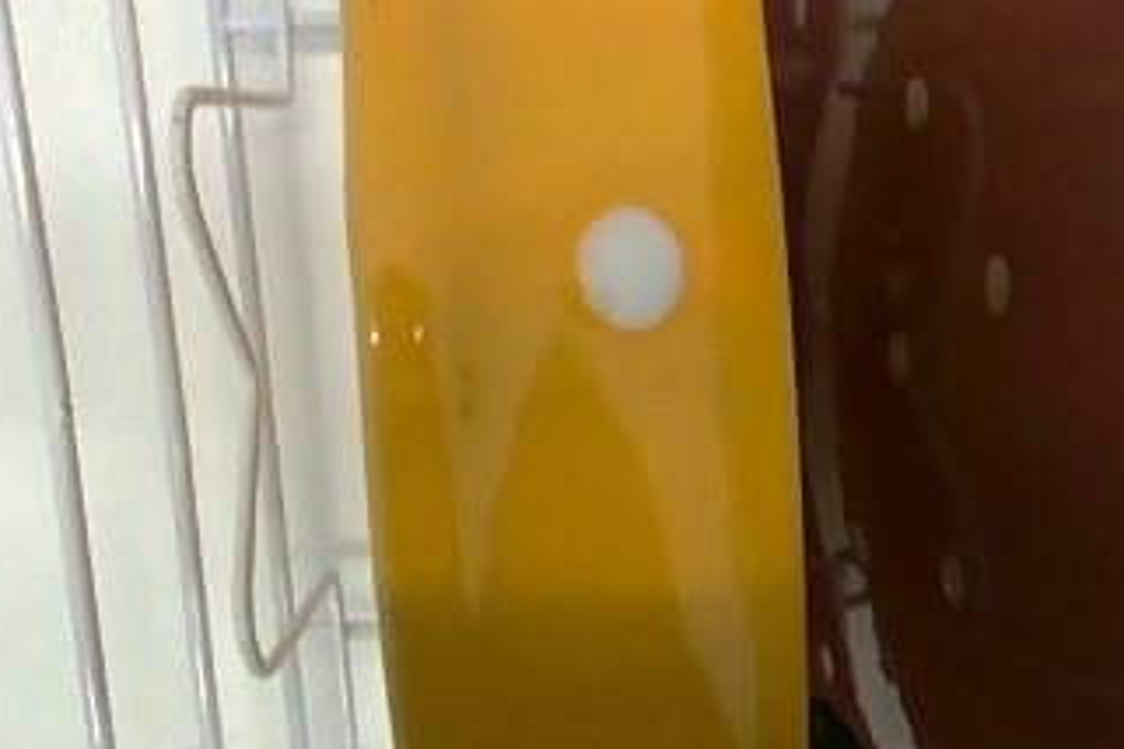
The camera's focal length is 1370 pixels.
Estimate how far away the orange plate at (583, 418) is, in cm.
7.9
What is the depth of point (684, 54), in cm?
7.7
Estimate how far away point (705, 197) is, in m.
0.078
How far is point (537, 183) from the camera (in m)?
0.077
